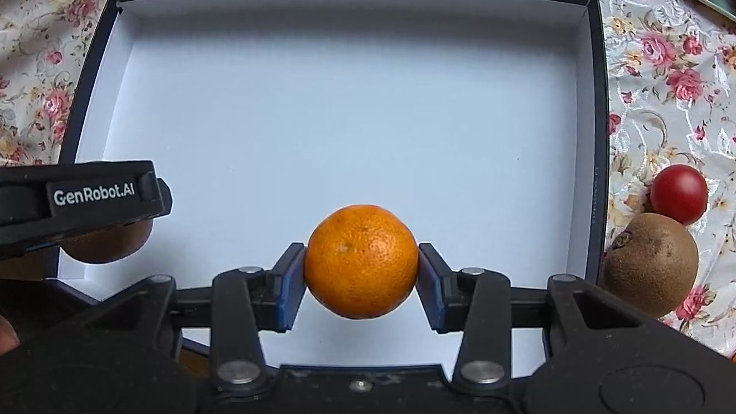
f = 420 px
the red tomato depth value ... 16.6 cm
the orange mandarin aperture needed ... 3.3 cm
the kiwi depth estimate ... 16.2 cm
